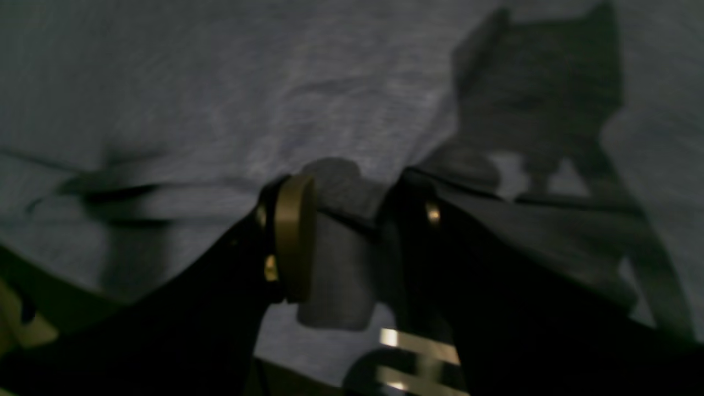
**Question:** What depth does the camera see the spot at pixel (214, 18) at? Report lengths in mm. Answer in JSON.
**Answer:** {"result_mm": 136}

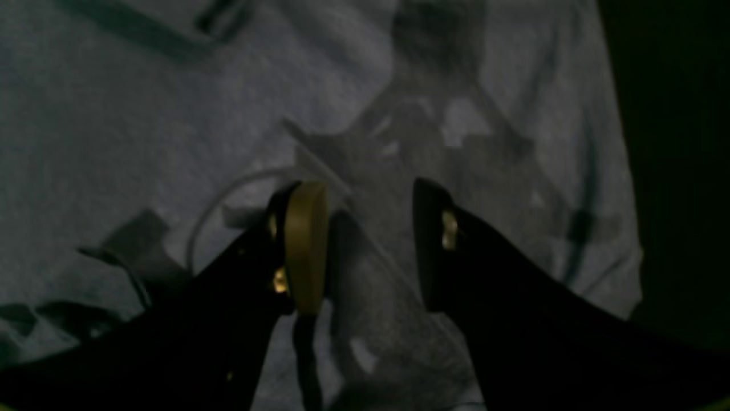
**Question:** What depth does the camera see the spot at pixel (30, 146) at? Report lengths in mm. Answer in JSON.
**Answer:** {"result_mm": 162}

